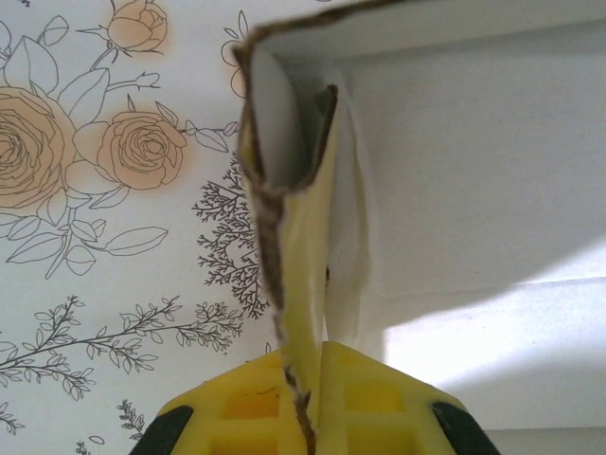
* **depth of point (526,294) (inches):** 5
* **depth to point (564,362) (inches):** 5
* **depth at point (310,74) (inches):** 5
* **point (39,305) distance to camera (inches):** 5
